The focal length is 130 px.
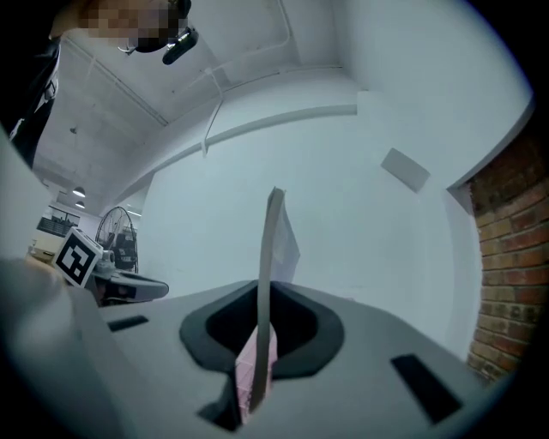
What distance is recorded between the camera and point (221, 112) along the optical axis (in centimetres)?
105.8

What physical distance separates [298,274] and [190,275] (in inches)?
25.78

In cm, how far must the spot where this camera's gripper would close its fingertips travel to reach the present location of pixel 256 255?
51.1

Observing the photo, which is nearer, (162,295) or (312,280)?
(162,295)

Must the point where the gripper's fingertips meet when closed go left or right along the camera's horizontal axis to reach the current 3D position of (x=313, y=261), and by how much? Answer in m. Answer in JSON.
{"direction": "right", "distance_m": 0.181}

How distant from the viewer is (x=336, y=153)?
2.019 ft

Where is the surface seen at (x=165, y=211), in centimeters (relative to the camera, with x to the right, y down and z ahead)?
(-93.8, -6.6, 96.4)

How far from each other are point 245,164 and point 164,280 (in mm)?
1044

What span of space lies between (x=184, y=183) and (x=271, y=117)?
0.875m

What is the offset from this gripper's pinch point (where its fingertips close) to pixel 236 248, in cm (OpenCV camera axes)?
(-17.5, 9.9, 53.7)

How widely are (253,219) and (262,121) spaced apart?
29.05 inches

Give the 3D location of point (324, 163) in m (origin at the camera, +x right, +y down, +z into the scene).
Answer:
(0.277, -0.291, 0.621)

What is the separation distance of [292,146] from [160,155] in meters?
1.741

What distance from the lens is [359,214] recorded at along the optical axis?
19.73 inches

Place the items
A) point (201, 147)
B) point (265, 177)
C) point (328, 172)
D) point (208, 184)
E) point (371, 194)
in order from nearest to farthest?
1. point (371, 194)
2. point (328, 172)
3. point (265, 177)
4. point (208, 184)
5. point (201, 147)

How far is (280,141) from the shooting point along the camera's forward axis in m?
0.759

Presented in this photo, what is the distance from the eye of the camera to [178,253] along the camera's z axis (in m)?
0.772

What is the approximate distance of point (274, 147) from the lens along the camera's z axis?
0.756m

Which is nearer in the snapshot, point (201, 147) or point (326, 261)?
point (326, 261)

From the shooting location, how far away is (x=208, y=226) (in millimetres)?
744

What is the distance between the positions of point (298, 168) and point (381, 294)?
27.66 inches

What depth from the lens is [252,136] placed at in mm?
858

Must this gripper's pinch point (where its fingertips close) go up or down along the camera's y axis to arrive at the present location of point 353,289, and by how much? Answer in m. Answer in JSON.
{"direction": "down", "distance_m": 0.228}

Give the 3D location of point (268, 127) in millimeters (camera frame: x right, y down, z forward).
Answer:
(-21, -673, 838)

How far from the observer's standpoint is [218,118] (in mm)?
1035

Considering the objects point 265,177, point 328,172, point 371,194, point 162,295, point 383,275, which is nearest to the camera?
point 162,295

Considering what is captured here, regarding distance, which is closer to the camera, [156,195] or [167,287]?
[167,287]
